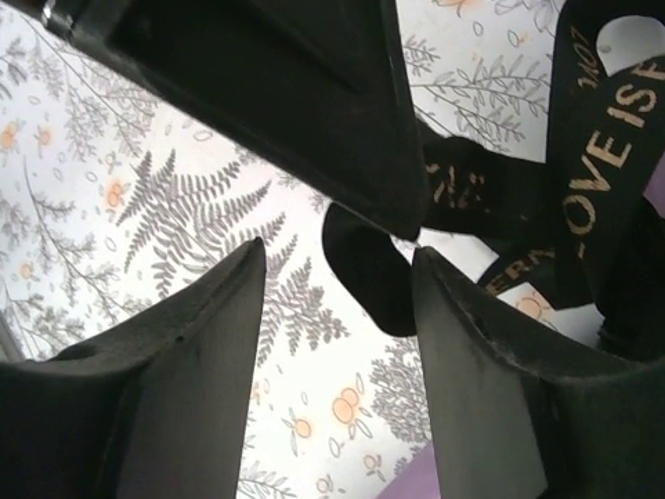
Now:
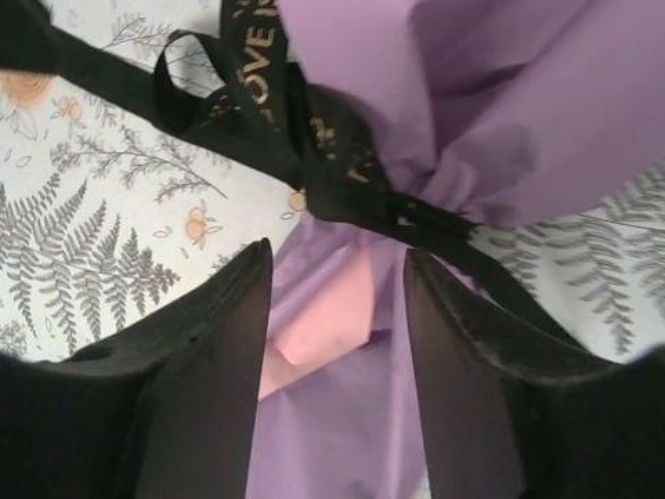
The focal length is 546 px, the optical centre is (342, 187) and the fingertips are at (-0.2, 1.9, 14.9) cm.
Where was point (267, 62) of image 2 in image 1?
[606, 187]
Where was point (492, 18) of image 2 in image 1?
out of view
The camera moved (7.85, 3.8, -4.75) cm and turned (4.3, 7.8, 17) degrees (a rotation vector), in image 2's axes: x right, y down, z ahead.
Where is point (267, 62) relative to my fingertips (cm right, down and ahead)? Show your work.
Match in image 1: (606, 187)
Lens distortion: small
With the camera's turn undone = (606, 187) rotated by (-4.3, -7.8, -17) degrees = (515, 164)
Parallax in x = 515 - 267 = 248 px
Pixels from centre = 515 - 342 = 173 px
Depth = (focal length · move right - pixels from centre · move ahead) / parallax = (546 · 7.85 - 173 · (-4.75)) / 248 = (4286.1 - (-821.75)) / 248 = 5107.85 / 248 = 20.6 cm
Right of the camera = (x - centre x) · depth / focal length = (267 - 342) · 20.6 / 546 = -2.8 cm
Down from the camera = (y - centre y) · depth / focal length = (62 - 187) · 20.6 / 546 = -4.7 cm
From the fingertips = (right, down, depth) - fingertips = (-2.8, -4.7, 20.6) - (-0.2, 1.9, 14.9) = (-2.6, -6.6, 5.7) cm
Between the fingers? no
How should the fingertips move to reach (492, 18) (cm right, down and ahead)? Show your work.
Match in image 1: out of view, so can't triangulate
Estimated depth ≈ 17.6 cm
Right of the camera = (x - centre x) · depth / focal length = (492 - 342) · 17.6 / 546 = 4.8 cm
Down from the camera = (y - centre y) · depth / focal length = (18 - 187) · 17.6 / 546 = -5.4 cm
From the fingertips = (right, down, depth) - fingertips = (4.8, -5.4, 17.6) - (-0.2, 1.9, 14.9) = (5.0, -7.3, 2.7) cm
Between the fingers? no
